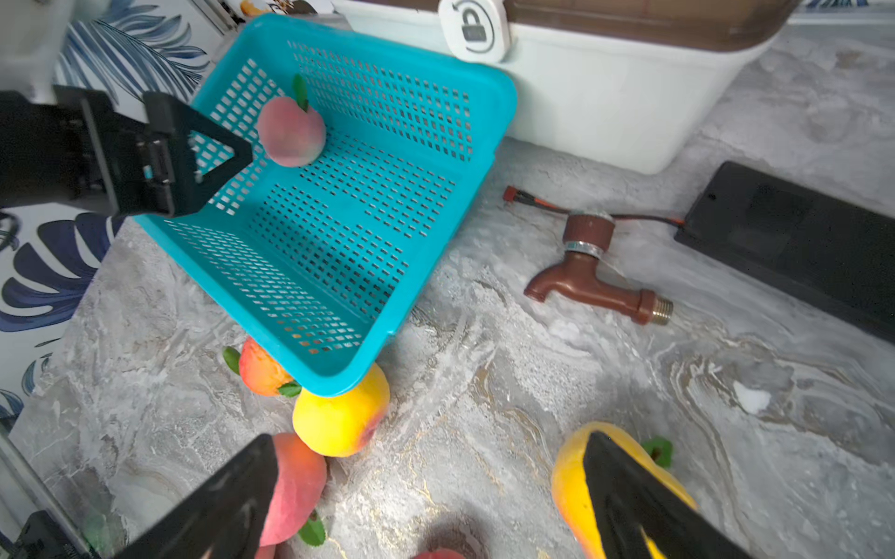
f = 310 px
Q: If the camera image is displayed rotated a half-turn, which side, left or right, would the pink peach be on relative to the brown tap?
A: Right
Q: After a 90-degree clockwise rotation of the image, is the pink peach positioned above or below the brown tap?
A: Above
